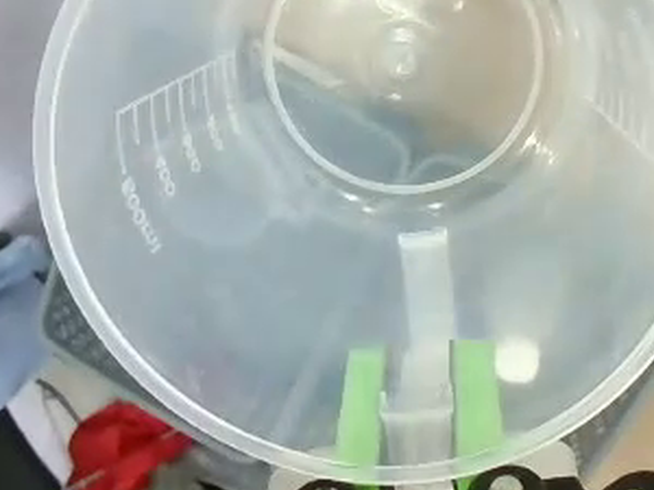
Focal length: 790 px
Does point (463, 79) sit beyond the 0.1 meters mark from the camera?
yes

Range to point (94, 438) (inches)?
Somewhere near 70.3 inches.

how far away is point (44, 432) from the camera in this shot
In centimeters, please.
Around 209.1 centimeters.

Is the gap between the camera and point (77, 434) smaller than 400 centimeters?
yes

